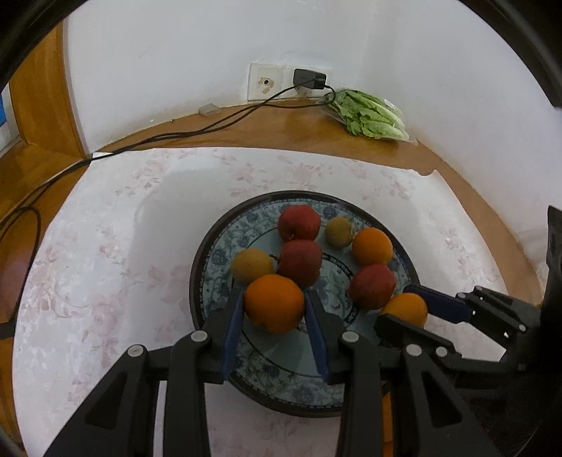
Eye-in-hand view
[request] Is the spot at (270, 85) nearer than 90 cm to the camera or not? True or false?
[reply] True.
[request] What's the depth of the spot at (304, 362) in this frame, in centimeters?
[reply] 11.7 cm.
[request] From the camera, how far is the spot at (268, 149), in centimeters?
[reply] 27.5 cm.
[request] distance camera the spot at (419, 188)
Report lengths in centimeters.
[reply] 27.7 cm.
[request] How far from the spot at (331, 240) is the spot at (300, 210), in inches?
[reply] 1.5 in.
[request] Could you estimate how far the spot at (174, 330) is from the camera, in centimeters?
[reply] 12.1 cm.
